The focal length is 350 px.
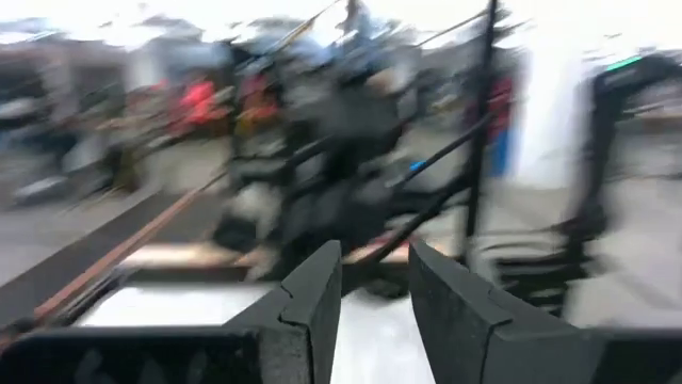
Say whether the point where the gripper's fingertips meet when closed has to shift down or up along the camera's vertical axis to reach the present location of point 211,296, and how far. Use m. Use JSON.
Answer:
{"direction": "down", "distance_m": 0.186}

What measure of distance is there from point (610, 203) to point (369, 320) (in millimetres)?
515

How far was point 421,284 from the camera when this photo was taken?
89 mm

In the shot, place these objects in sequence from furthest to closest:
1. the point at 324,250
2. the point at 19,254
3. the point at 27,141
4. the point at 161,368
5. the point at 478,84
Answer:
the point at 27,141, the point at 19,254, the point at 478,84, the point at 324,250, the point at 161,368

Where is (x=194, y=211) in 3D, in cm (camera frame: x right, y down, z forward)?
(-146.4, 16.2, 336.5)

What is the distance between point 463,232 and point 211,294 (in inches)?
20.82

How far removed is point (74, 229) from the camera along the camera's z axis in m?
2.880

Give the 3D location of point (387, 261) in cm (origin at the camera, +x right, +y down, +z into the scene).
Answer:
(9.8, 15.1, 78.2)

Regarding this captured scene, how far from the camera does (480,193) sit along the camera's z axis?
2.190 ft

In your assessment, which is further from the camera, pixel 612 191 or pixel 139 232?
pixel 139 232

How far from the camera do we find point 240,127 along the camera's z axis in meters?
1.089

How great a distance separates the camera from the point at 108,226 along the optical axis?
298.0 centimetres

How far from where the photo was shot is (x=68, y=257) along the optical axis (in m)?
2.413

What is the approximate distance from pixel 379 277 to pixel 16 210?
4.089m

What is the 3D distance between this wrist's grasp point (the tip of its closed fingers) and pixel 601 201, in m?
0.731

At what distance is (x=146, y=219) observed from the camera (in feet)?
10.381

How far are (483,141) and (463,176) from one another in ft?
0.248

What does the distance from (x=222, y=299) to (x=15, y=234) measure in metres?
3.201

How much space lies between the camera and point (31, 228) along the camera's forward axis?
9.430 ft

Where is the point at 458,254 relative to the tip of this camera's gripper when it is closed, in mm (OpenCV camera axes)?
(229, 105, 611)

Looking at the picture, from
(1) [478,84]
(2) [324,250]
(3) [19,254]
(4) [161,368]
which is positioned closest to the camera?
(4) [161,368]

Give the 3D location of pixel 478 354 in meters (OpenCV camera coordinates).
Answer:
(0.024, 0.029, 0.061)

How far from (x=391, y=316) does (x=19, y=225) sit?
367.8 cm

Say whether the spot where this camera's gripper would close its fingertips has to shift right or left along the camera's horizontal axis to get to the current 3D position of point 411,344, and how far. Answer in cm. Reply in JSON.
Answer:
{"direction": "right", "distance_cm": 10.4}

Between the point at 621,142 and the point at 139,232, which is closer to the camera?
the point at 621,142

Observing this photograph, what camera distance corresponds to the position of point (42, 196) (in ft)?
11.491

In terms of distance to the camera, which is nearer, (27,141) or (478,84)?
(478,84)
